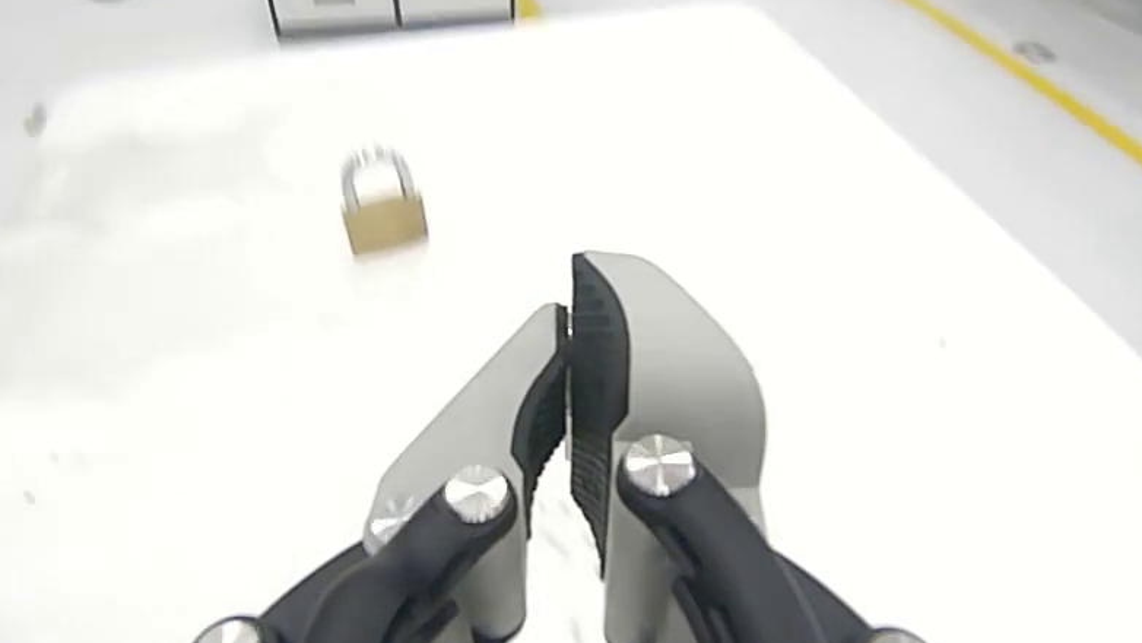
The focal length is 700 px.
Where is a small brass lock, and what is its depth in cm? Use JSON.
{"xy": [383, 205], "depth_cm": 38.9}
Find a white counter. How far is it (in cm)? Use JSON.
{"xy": [906, 515], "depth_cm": 28.2}
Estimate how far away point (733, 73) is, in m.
0.551
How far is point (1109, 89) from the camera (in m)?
2.144
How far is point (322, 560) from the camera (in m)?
0.272
